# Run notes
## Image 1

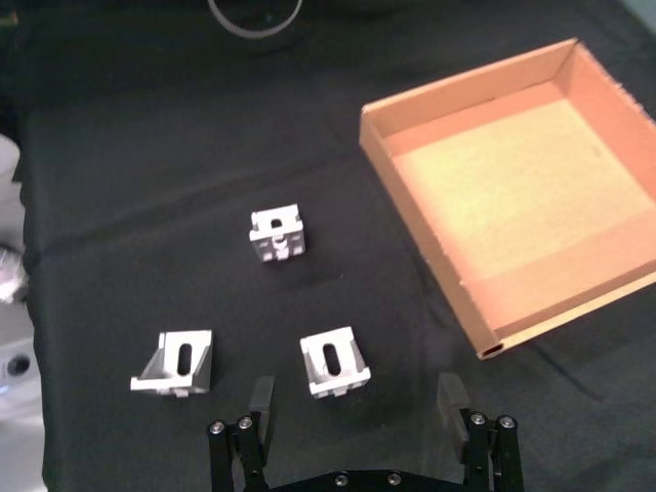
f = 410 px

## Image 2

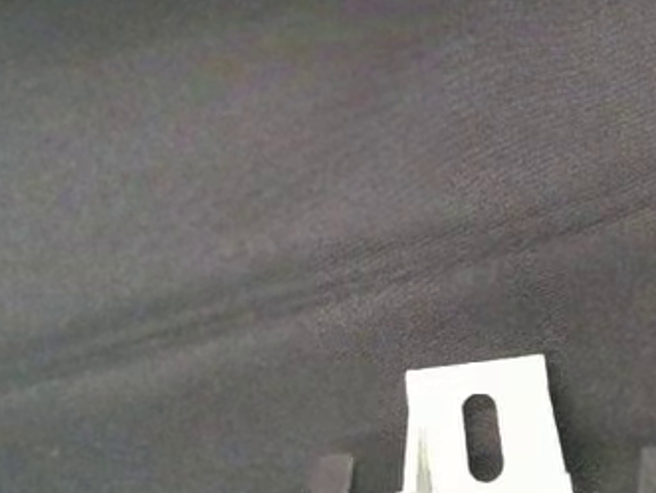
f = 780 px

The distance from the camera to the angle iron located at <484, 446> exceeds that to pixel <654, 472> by 2 inches.
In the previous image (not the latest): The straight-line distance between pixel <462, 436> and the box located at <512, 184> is 10 inches.
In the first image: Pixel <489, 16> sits 16 inches from the camera.
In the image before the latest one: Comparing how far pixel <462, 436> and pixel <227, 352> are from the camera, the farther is pixel <227, 352>.
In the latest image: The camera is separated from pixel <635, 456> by 7 inches.
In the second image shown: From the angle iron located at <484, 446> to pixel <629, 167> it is 3 inches.
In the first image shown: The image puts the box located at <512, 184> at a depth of 13 inches.
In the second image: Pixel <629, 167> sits 8 inches from the camera.
